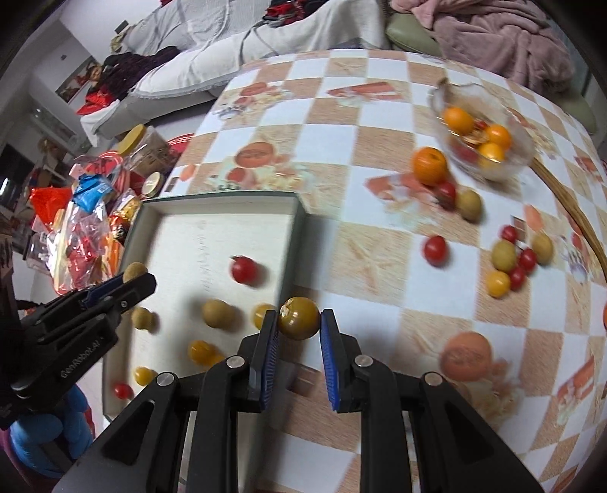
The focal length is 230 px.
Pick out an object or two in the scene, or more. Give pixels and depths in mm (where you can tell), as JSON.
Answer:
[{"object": "orange", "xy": [429, 165], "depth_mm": 166}, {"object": "glass bowl", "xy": [482, 133]}, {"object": "dark yellow tomato", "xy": [299, 317], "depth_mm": 113}]

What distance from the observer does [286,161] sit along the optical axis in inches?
9.41

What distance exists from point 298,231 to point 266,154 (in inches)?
4.74

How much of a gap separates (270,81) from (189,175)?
216mm

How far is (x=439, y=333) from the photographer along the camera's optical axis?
0.492ft

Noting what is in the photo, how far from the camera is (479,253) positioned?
0.157 meters

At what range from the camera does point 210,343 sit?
0.193 metres

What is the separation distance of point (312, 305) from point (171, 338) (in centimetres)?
17.2

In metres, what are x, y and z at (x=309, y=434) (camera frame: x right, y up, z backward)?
(0.009, -0.143, -0.151)

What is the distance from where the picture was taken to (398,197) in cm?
19.3

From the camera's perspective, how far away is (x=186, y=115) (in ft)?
4.499

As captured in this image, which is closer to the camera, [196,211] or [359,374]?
[359,374]

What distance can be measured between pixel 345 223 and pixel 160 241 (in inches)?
8.53

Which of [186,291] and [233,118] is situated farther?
[233,118]

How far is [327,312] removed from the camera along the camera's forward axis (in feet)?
0.373

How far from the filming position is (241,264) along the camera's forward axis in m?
0.187

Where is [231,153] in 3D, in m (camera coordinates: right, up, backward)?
(-0.085, 0.134, -0.268)
